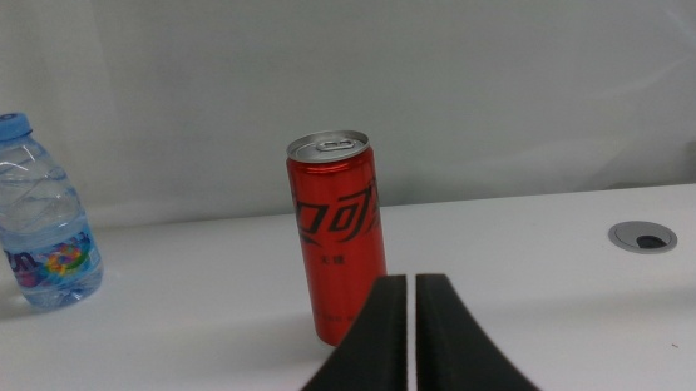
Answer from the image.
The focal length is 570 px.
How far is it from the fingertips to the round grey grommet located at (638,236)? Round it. 0.44 m
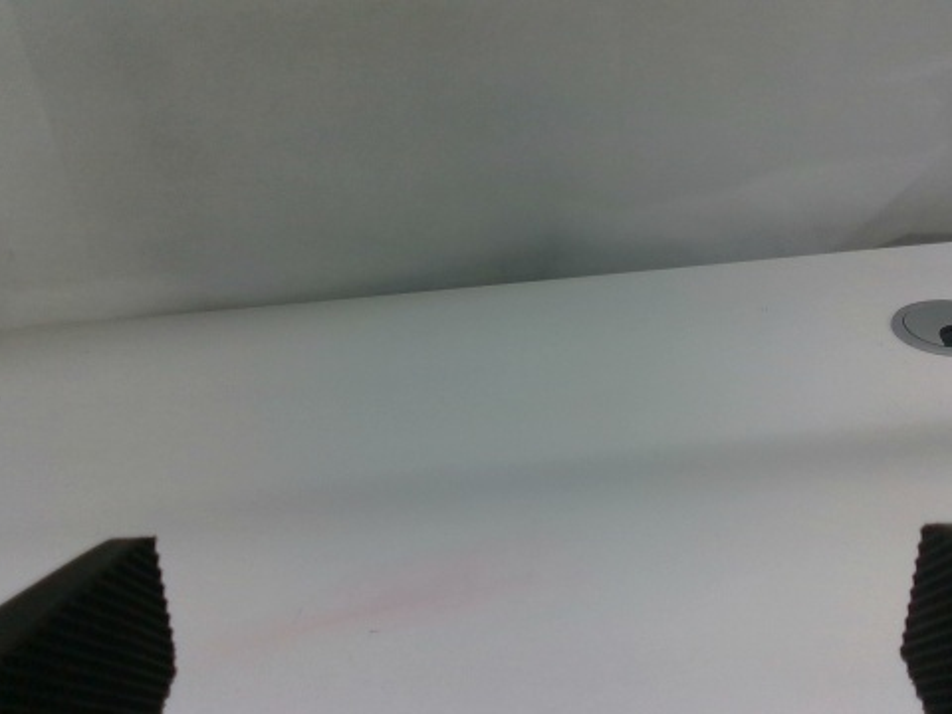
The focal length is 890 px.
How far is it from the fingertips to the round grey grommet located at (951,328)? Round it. 0.42 m
